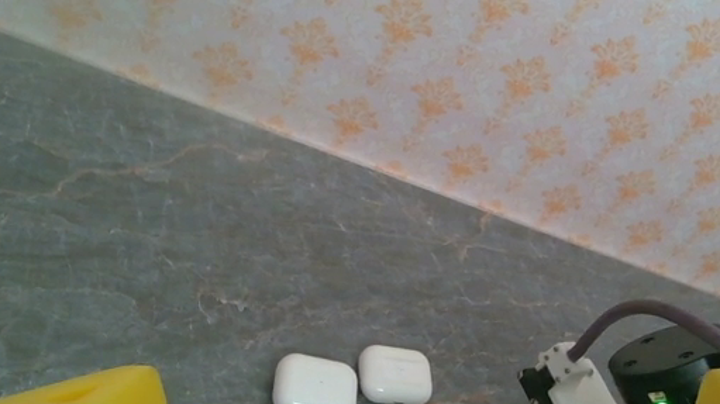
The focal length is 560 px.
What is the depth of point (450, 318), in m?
0.517
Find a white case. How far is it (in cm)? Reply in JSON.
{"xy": [314, 389], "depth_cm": 38.2}
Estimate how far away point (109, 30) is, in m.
0.527
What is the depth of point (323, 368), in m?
0.395
